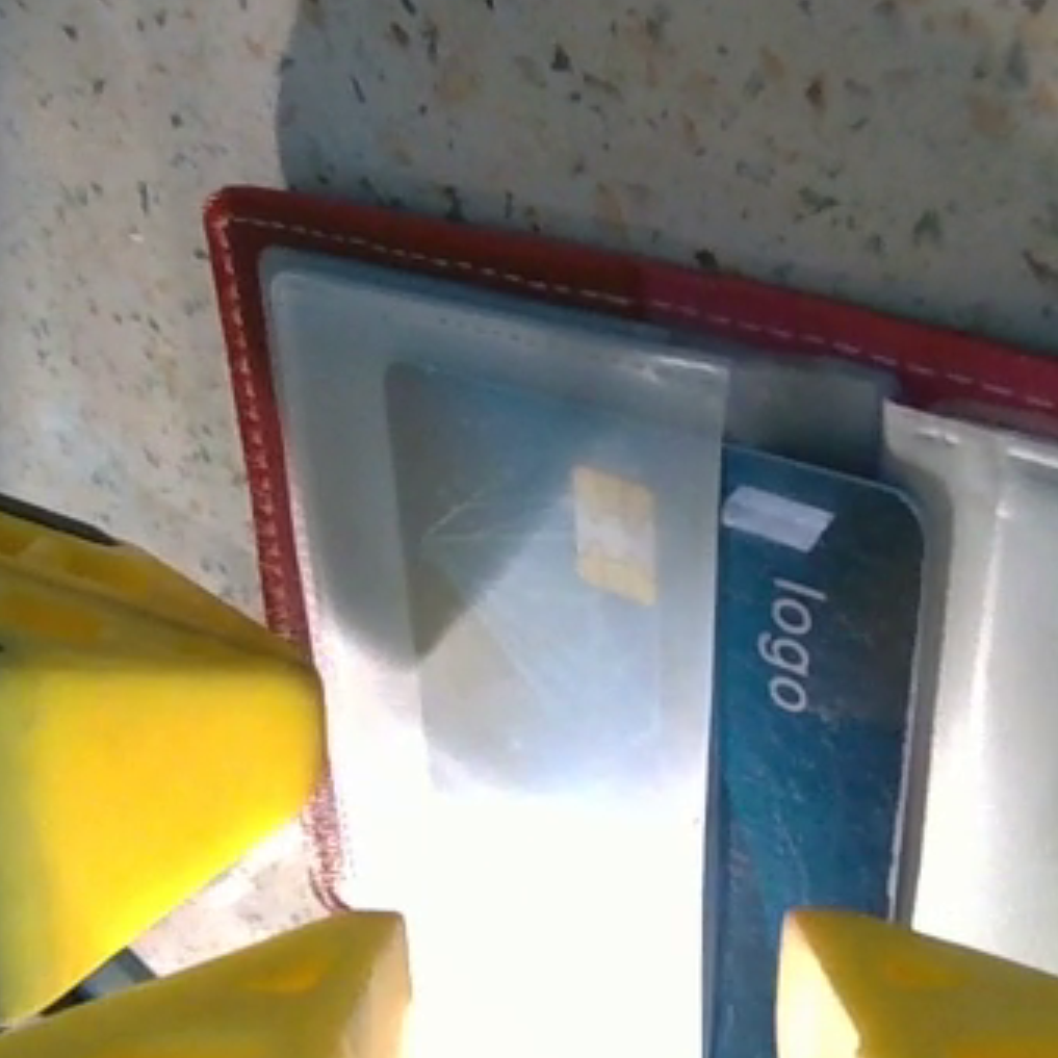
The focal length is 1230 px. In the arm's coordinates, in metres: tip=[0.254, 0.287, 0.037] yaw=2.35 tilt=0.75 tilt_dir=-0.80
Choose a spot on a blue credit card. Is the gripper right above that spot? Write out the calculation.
Blue credit card: at (819, 791)
Where the gripper would land: (740, 848)
Gap right in the image: about 0.006 m
Gap up in the image: about 0.009 m
Image right, in the arm's axes = (cos(yaw), sin(yaw)) = (cos(2.35), sin(2.35)) = (-0.703, 0.711)
Image up, in the arm's axes = (-sin(yaw), cos(yaw)) = (-0.711, -0.703)
Move = gap right * image right + gap up * image up = 0.006 * (-0.703, 0.711) + 0.009 * (-0.711, -0.703) = (-0.011, -0.002) m
Goal = tip + move = (0.254, 0.287) + (-0.011, -0.002) = (0.243, 0.285) m
Distance to move = sqrt((-0.011)^2 + (-0.002)^2) = 0.011 m
Lined up (within 0.02 m)? 0.011 < 0.02, so yes
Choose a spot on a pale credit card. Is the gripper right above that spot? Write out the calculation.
Pale credit card: at (541, 582)
Where the gripper would land: (740, 848)
Gap right in the image: about -0.023 m
Gap up in the image: about 0.018 m
Image right, in the arm's axes = (cos(yaw), sin(yaw)) = (cos(2.35), sin(2.35)) = (-0.703, 0.711)
Image up, in the arm's axes = (-sin(yaw), cos(yaw)) = (-0.711, -0.703)
Move = gap right * image right + gap up * image up = -0.023 * (-0.703, 0.711) + 0.018 * (-0.711, -0.703) = (0.003, -0.029) m
Goal = tip + move = (0.254, 0.287) + (0.003, -0.029) = (0.257, 0.258) m
Distance to move = sqrt(0.003^2 + (-0.029)^2) = 0.029 m
Lined up (within 0.02 m)? 0.029 >= 0.02, so no
